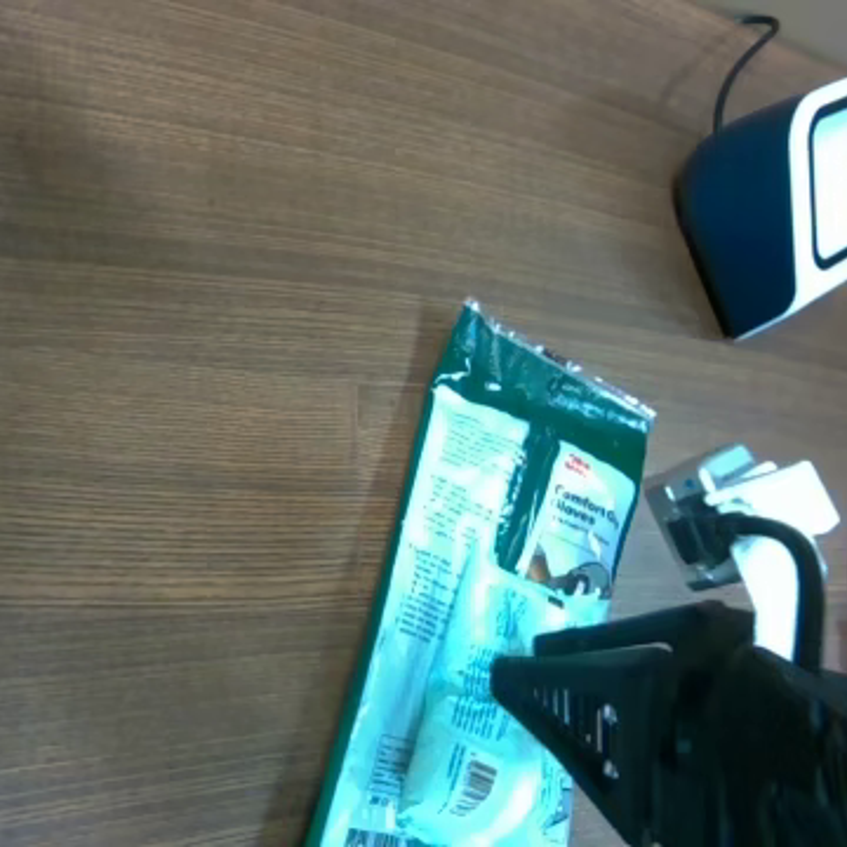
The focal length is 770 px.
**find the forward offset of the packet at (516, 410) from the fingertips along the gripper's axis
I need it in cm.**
26.5 cm

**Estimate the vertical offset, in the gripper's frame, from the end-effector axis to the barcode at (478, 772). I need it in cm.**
20.1 cm down

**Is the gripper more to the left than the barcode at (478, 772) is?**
Yes

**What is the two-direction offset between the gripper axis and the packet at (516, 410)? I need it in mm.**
93 mm right and 84 mm down

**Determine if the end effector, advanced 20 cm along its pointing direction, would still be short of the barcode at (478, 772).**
No

